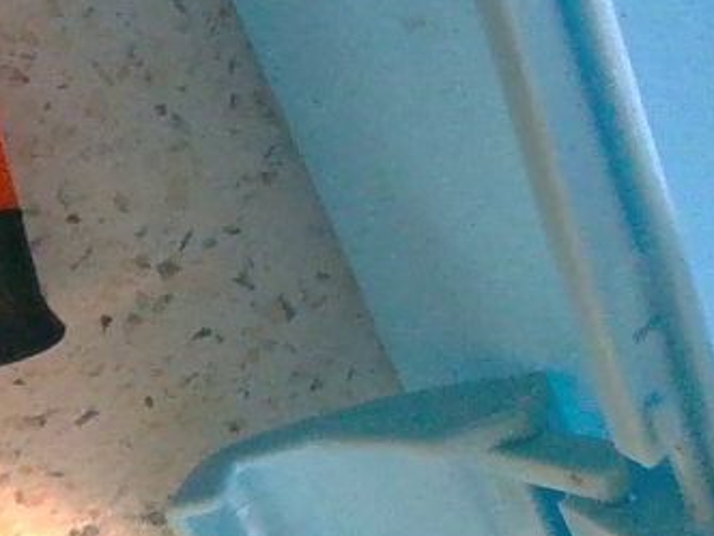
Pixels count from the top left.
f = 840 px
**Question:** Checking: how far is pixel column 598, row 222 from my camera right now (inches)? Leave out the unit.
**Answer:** 2.7

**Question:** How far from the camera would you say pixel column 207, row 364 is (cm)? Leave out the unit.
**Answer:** 13.0

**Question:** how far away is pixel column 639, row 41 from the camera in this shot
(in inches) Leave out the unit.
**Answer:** 6.2

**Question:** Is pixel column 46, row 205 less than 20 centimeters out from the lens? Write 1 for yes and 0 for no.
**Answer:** 1

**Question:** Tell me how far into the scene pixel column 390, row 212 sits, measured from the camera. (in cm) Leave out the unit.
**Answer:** 11.5

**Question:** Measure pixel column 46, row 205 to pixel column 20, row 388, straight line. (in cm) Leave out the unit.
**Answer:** 2.6

